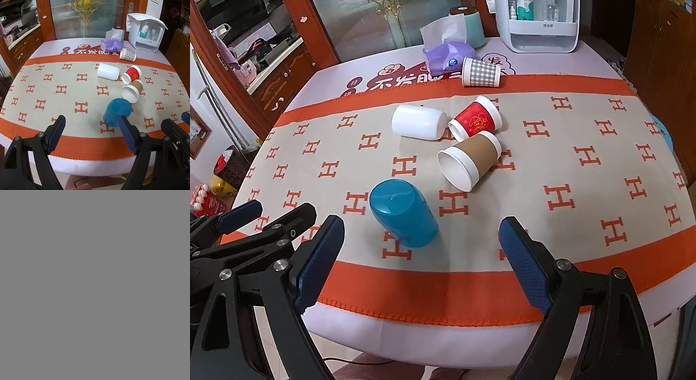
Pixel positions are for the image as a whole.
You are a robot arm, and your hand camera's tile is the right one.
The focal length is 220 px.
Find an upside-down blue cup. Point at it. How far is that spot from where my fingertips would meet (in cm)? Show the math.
Where the fingertips would meet: at (422, 223), depth ~ 12.9 cm
Upside-down blue cup: at (403, 216), depth ~ 24.4 cm
Forward = object depth - fingertip depth = 24.4 - 12.9 = 11.5 cm
Right of the fingertips ~ -2.1 cm
Down from the fingertips ~ 2.4 cm
Distance = sqrt(forward**2 + right**2 + down**2) = sqrt(11.5**2 + (-2.1)**2 + 2.4**2) = 11.9 cm
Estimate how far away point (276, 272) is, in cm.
6.8
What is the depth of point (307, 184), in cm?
45.3
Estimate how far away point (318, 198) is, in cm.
42.0
